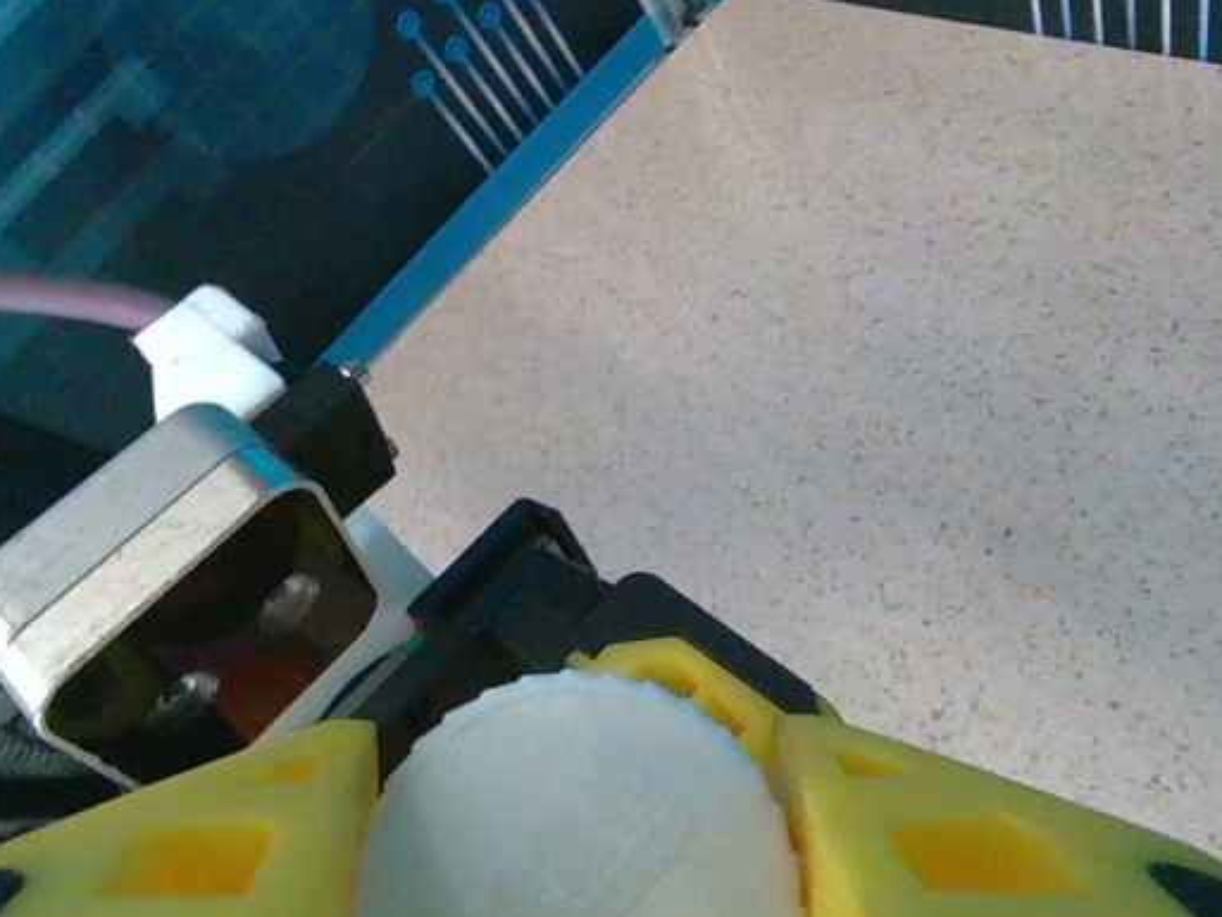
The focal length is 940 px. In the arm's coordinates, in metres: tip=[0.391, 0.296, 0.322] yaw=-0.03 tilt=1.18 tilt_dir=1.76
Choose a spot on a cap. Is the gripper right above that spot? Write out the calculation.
Cap: pixel (572, 841)
Going straight down, the gripper lands at: (577, 767)
Offset right in the picture ≈ 0.006 m
Offset up in the picture ≈ -0.011 m
Picture right, in the arm's axes = (cos(yaw), sin(yaw)) = (cos(-0.03), sin(-0.03)) = (1.000, -0.030)
Picture up, in the arm's axes = (-sin(yaw), cos(yaw)) = (0.030, 1.000)
Move = offset right · picture right + offset up · picture up = 0.006 · (1.000, -0.030) + (-0.011) · (0.030, 1.000) = (0.006, -0.011) m
Goal = tip + move = (0.391, 0.296) + (0.006, -0.011) = (0.397, 0.285) m
Length of the move = √(0.006² + (-0.011)²) = 0.013 m
Lined up (within 0.02 m)? 0.013 < 0.02, so yes
